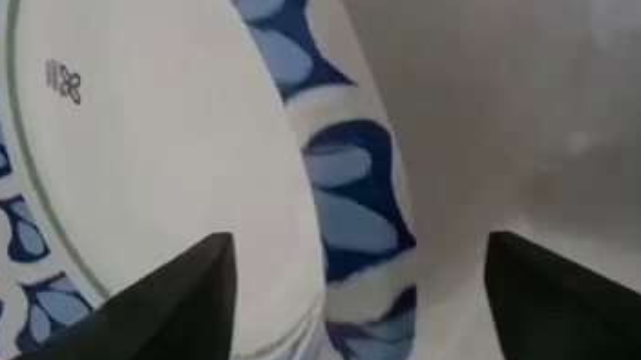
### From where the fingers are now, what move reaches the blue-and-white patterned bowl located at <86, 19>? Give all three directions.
Left 68mm, up 37mm and forward 63mm.

